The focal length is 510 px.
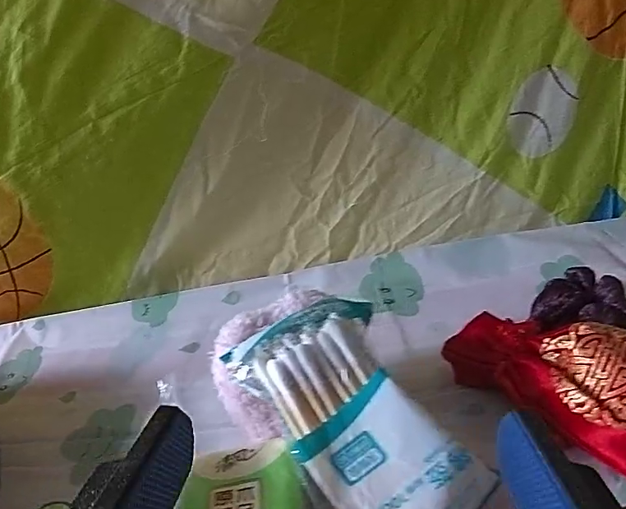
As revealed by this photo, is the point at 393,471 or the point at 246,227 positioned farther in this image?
the point at 246,227

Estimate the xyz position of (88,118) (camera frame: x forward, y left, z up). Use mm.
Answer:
(312, 154, 93)

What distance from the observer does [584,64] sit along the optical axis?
1.067 ft

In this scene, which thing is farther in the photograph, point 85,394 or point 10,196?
point 10,196

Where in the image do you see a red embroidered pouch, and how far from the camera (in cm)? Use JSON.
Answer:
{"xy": [592, 381], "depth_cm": 18.5}

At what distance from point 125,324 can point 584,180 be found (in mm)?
383

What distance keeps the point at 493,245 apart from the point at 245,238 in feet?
0.622

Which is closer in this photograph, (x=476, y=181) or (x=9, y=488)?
(x=9, y=488)

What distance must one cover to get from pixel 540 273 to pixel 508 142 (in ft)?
0.338

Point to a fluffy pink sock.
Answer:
[259, 414]

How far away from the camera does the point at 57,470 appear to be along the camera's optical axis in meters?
0.232

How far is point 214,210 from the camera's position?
1.224ft

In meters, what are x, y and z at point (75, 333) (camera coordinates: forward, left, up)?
(0.368, 0.190, -0.061)

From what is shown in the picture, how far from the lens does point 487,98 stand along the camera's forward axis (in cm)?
34.3

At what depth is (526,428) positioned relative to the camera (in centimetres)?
9.5

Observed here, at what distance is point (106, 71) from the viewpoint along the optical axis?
299 millimetres

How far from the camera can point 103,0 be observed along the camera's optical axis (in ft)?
0.903

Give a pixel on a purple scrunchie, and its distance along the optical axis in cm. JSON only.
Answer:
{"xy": [585, 293], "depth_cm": 25.0}

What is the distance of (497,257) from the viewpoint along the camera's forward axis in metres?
0.350

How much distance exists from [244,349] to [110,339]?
0.198m
